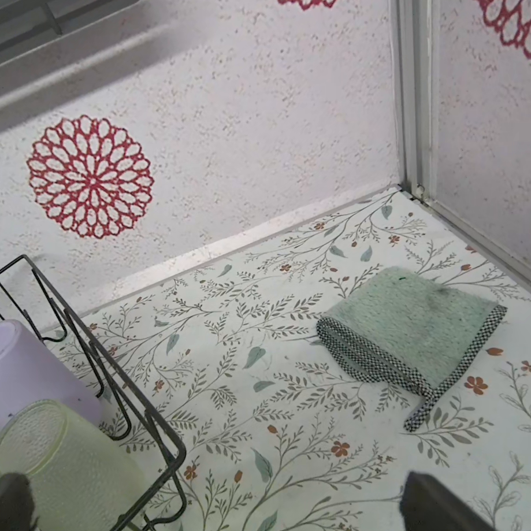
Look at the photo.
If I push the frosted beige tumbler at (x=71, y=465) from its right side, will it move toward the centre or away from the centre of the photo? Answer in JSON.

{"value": "away from the centre"}

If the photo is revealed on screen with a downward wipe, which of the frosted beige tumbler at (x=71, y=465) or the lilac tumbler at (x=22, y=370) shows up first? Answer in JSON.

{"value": "the lilac tumbler"}

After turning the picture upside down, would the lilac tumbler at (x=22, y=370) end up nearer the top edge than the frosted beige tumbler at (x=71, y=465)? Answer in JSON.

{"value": "no"}

